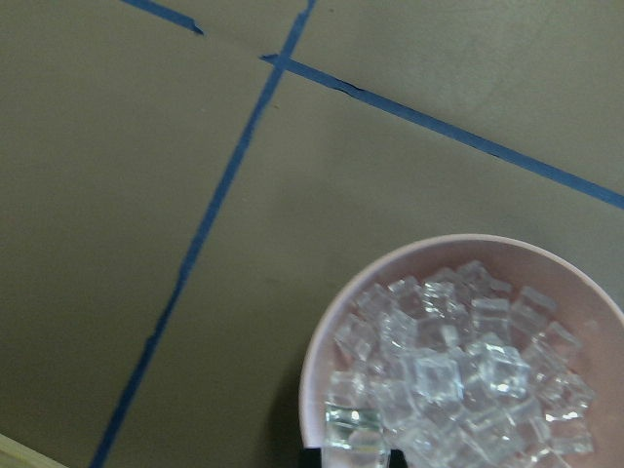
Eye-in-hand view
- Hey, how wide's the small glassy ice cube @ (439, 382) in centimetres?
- Approximately 2.8cm.
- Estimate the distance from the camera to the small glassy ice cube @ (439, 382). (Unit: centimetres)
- Maybe 29.7cm.
